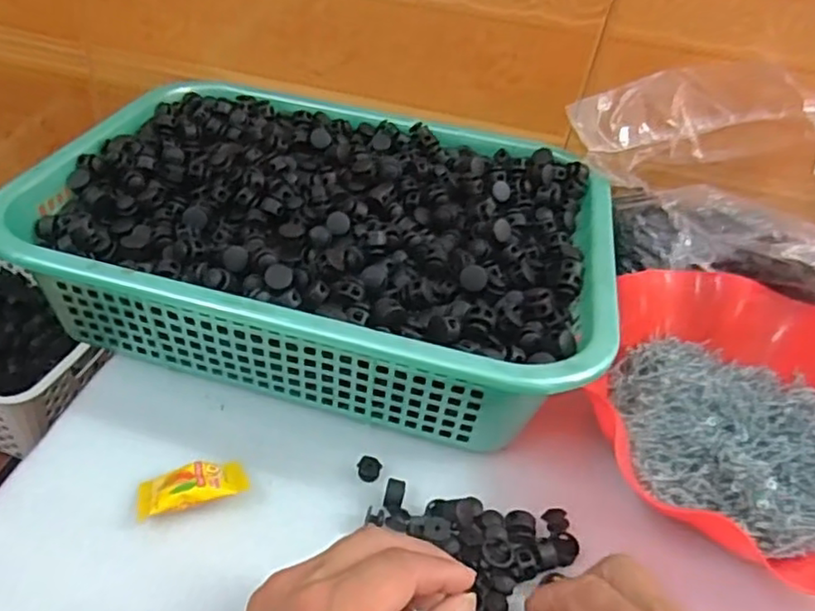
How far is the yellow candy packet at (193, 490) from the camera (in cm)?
37.1
